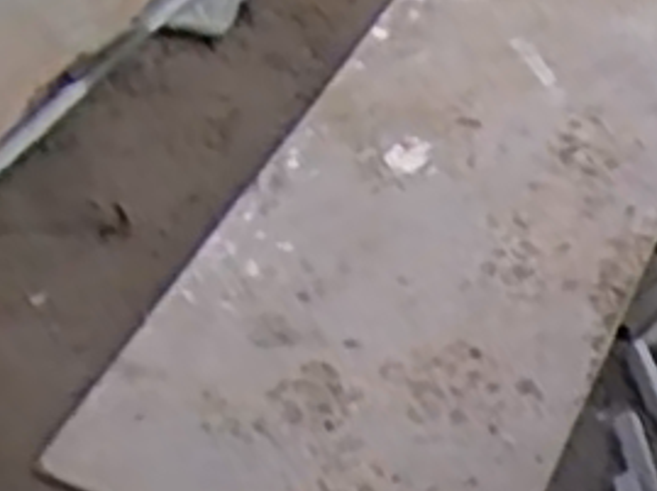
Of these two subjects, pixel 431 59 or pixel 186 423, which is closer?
pixel 186 423

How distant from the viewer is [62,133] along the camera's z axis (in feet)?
4.252

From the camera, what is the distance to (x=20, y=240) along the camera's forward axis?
1.201 metres

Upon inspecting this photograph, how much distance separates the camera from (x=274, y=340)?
1.081m

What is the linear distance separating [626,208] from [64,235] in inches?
18.71

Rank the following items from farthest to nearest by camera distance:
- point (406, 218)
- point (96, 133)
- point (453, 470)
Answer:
point (96, 133)
point (406, 218)
point (453, 470)

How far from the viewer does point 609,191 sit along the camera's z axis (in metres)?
1.196

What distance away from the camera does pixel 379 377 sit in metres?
1.052

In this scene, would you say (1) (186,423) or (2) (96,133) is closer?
(1) (186,423)

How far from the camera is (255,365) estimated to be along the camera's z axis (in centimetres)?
106.3

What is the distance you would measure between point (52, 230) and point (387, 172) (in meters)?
0.291

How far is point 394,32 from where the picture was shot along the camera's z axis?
1.360m

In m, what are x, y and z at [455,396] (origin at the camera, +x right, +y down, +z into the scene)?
(0.094, 0.112, 1.032)

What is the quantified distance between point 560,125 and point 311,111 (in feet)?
0.737

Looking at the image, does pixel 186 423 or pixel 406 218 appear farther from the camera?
pixel 406 218

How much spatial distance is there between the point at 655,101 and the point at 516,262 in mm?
255

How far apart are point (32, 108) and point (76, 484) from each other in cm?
43.7

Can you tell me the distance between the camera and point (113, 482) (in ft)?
3.225

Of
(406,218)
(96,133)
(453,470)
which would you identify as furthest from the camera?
(96,133)

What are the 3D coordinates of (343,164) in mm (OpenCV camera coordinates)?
(13, -70, 1224)

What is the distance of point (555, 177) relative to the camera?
47.78 inches

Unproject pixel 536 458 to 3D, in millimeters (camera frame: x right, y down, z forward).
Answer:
(148, 152, 995)

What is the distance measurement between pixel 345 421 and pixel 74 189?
361mm
